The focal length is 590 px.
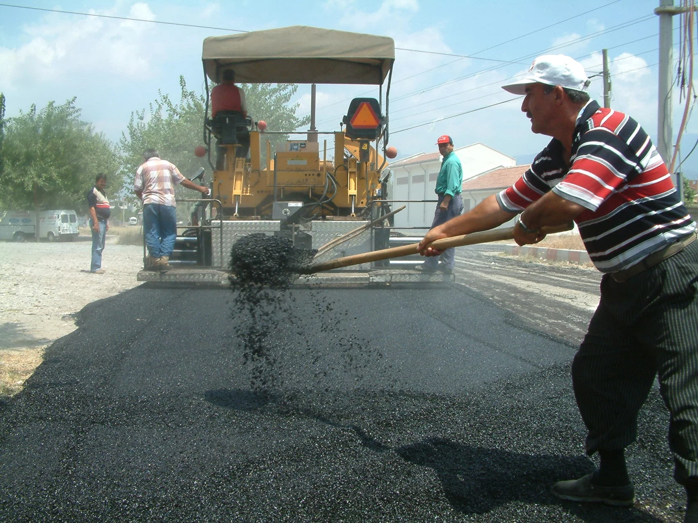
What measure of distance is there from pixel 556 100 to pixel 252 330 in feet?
9.33

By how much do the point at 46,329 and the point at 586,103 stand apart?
5145mm

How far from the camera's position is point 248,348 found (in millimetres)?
4180

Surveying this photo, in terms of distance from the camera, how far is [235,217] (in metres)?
7.17

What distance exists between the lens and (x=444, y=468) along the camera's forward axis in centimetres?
249

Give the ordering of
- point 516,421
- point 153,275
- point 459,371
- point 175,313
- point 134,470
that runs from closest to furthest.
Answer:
1. point 134,470
2. point 516,421
3. point 459,371
4. point 175,313
5. point 153,275

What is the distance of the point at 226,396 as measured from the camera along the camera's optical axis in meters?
3.42

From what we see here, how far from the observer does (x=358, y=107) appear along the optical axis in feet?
23.8

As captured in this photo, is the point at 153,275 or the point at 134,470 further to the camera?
the point at 153,275

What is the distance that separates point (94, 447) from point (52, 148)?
26.3m

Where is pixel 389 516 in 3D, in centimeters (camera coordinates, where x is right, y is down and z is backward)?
(15, 92, -214)

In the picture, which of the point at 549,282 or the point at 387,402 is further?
the point at 549,282

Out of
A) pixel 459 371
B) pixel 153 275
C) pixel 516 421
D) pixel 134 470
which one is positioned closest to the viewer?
pixel 134 470

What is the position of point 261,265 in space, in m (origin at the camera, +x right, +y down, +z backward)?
(-0.62, 0.03, -4.18)

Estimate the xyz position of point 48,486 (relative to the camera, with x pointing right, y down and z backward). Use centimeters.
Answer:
(-120, 90, -236)

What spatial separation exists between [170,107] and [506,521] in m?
30.1

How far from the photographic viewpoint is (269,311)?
505 centimetres

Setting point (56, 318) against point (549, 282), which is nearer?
point (56, 318)

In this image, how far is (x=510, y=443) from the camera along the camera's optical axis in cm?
275

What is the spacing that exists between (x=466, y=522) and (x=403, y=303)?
3.95m

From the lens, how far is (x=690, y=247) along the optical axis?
204cm

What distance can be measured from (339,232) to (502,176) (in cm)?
4163

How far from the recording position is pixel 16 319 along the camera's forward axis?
601 cm
